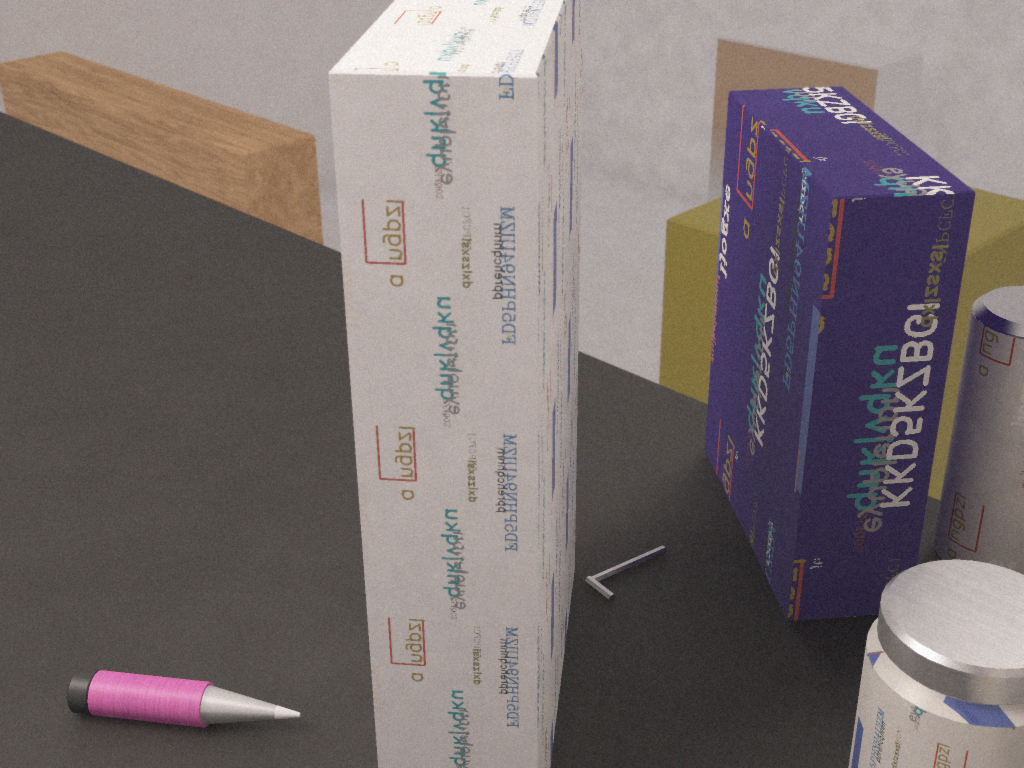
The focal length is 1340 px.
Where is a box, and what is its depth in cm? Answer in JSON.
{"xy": [830, 341], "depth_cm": 54.2}
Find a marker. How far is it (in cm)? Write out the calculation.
Position in the image: (164, 700)
Opposite edges: (67, 689), (300, 715)
Span in the image = sqrt((300 - 67)**2 + (715 - 689)**2) = 234 px
Actual span ~ 9.6 cm
Depth = focal length * actual span / span in the image = 1340 * 9.6 / 234 = 55.0 cm
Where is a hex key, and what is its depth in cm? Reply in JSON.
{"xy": [619, 569], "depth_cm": 63.9}
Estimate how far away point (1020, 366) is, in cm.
57.4
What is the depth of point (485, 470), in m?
0.405
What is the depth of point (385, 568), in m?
0.426
